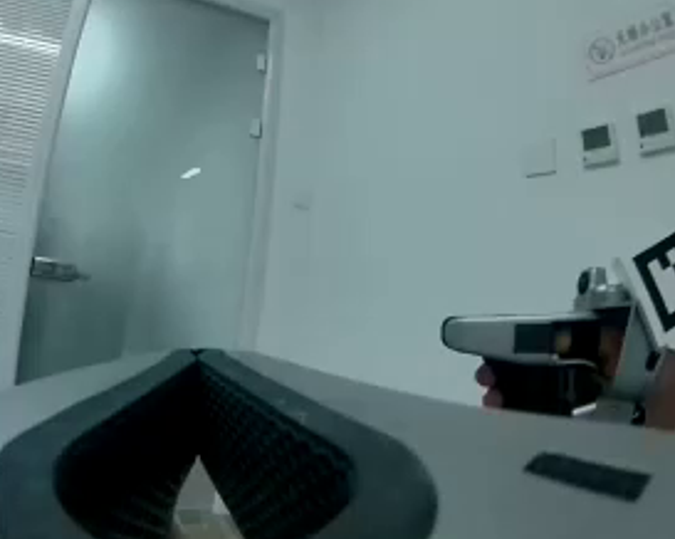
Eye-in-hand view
Give the 3D distance separating pixel 490,248 and pixel 377,154. Tell me briefly.
A straight line from pixel 490,248 to pixel 377,154 would be 0.53 metres long.
Tell me the distance from the viewpoint to pixel 179,263. Tell me briefly.
Looking through the camera, pixel 179,263 is about 1.34 metres away.
From the camera's point of view, how much farther is pixel 278,295 than pixel 114,265? Tell me briefly.
How much farther pixel 278,295 is than pixel 114,265 from the camera: 0.36 metres.
